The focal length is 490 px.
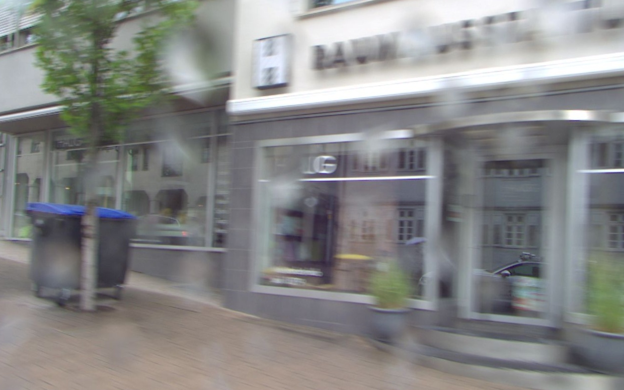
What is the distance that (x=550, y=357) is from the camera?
15.8 feet

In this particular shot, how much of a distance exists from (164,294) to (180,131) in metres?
4.20

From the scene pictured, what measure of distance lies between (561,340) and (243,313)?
167 inches

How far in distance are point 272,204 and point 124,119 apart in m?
2.39

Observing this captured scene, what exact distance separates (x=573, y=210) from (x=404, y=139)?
7.13ft

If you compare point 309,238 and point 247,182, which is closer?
point 247,182

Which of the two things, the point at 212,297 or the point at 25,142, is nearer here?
the point at 212,297

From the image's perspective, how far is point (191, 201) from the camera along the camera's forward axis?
1147 cm

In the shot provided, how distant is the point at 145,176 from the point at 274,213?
18.8 feet

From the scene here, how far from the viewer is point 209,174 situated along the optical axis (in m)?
9.58

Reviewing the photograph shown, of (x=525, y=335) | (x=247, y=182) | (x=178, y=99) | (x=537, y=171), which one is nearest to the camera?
(x=525, y=335)

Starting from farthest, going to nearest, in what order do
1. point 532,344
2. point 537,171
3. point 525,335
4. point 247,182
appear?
1. point 537,171
2. point 247,182
3. point 532,344
4. point 525,335

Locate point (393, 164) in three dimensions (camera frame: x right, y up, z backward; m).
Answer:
(1.21, 0.44, -7.34)

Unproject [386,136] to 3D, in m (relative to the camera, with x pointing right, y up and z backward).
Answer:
(0.97, 0.73, -6.44)

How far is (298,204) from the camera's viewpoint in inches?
341

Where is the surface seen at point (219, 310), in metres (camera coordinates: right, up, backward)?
(-1.38, -1.66, -7.23)

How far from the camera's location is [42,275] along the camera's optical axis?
21.7ft

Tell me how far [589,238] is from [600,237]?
4.82 ft

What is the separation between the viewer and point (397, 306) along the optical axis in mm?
5713

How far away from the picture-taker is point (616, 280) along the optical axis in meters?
4.70

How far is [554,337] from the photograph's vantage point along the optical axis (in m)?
5.47

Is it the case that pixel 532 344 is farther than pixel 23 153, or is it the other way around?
pixel 23 153

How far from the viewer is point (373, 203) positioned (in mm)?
7474
